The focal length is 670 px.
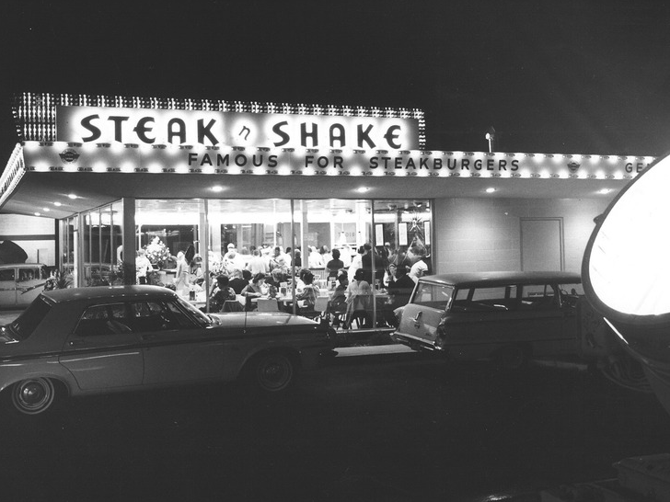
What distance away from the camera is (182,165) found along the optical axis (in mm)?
11368

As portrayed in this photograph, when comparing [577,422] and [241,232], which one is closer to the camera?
[577,422]

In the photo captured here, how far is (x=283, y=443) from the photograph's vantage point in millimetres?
6788

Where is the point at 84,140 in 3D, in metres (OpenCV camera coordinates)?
(-4.88, -2.16, 12.98)

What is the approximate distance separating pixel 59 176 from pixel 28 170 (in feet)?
1.85

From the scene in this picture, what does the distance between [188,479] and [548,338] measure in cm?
641

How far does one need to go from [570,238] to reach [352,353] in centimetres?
745

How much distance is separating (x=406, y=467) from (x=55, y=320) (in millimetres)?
4579

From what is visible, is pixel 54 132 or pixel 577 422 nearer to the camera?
pixel 577 422

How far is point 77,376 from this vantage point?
793cm

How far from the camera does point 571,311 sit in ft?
33.9

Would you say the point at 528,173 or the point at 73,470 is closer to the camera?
the point at 73,470

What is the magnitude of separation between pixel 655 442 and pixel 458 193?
8803 millimetres

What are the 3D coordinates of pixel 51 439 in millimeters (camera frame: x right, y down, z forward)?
(-3021, 2002, 7108)

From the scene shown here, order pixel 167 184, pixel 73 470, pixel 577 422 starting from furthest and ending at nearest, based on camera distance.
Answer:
pixel 167 184 → pixel 577 422 → pixel 73 470

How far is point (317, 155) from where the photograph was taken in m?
12.3

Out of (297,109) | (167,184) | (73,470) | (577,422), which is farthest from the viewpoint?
(297,109)

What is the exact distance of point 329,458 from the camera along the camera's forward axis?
629cm

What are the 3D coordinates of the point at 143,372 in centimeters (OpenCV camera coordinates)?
(-235, 150, 819)

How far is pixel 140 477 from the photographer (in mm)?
5850

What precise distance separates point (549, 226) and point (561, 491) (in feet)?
43.4

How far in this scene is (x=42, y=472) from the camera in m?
6.04

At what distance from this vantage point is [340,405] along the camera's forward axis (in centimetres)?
842
